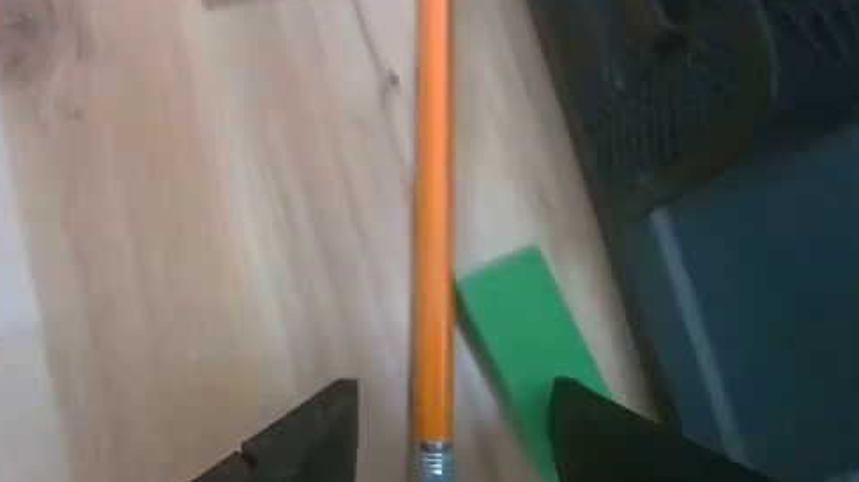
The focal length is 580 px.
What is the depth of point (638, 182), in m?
0.109
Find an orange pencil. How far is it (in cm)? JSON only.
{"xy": [432, 248], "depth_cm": 11.6}
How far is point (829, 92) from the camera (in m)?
0.101
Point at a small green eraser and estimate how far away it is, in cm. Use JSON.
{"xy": [520, 357], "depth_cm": 11.4}
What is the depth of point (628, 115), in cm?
10.6
